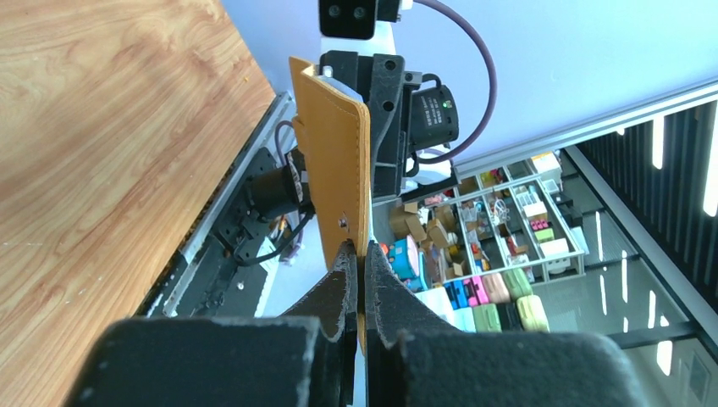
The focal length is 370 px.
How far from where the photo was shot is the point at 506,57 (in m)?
0.651

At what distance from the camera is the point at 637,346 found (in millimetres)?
3714

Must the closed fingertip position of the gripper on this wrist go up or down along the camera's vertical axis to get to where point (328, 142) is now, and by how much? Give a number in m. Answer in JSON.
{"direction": "up", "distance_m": 0.041}

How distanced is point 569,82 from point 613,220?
4.425m

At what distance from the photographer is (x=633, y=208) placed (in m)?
4.212

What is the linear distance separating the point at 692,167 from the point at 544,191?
147.7 cm

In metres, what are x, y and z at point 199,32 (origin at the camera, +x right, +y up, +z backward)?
(-0.232, 0.243, -0.506)

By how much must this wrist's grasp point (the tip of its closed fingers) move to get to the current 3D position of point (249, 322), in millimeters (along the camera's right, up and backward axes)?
(-9, 7, 115)

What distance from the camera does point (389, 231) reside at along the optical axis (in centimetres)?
427.5

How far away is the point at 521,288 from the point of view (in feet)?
13.121

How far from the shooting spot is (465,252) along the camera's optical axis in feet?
15.319

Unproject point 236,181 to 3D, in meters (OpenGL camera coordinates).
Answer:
(-0.171, 0.034, -0.484)

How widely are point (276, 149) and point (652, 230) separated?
4.783 metres

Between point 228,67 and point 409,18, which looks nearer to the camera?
point 228,67

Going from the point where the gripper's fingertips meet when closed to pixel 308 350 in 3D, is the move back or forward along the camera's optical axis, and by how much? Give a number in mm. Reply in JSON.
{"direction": "back", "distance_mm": 117}

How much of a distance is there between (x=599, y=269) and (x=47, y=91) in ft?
16.276

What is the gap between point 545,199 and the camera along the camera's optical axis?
4513 mm

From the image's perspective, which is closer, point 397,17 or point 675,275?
point 397,17

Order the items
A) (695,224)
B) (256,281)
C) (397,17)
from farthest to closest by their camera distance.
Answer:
(695,224) > (256,281) > (397,17)

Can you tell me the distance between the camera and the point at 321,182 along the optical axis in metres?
0.149

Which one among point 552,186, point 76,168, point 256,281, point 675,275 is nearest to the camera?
point 76,168

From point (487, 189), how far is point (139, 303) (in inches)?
195.09

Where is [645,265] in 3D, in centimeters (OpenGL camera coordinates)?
(309.5, -65.0, -400.3)

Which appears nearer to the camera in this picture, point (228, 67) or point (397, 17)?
point (397, 17)

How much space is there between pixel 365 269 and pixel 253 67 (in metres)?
0.608

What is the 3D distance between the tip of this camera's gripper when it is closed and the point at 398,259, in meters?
3.695

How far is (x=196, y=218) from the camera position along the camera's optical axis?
0.412 metres
